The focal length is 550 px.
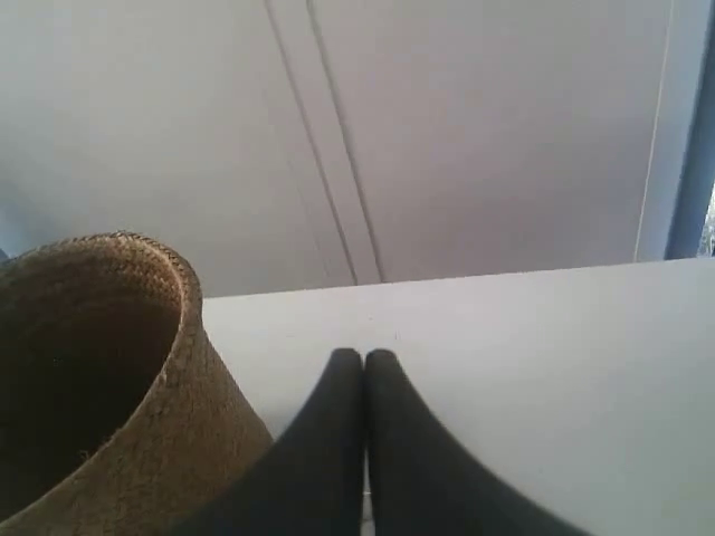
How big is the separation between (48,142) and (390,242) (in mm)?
681

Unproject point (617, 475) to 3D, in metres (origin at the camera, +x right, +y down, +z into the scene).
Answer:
(0.220, 0.193, 0.468)

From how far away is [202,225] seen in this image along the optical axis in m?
1.14

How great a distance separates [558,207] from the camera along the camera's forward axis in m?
1.00

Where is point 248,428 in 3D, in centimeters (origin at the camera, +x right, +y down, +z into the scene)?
(-8.6, 14.7, 44.5)

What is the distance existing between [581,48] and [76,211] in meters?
1.00

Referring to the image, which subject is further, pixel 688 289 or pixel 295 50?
pixel 295 50

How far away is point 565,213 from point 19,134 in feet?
3.38

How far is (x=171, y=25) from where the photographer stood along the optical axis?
34.06 inches

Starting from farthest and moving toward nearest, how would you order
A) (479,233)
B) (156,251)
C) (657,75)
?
(479,233) → (657,75) → (156,251)

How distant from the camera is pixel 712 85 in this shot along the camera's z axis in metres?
0.82

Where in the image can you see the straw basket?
[113, 391]

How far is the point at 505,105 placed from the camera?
884mm

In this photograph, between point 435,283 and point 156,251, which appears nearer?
point 156,251

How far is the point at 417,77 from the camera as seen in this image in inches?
34.33

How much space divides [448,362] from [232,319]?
0.27m

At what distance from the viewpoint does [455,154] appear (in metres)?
0.95

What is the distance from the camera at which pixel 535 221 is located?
1.03 m
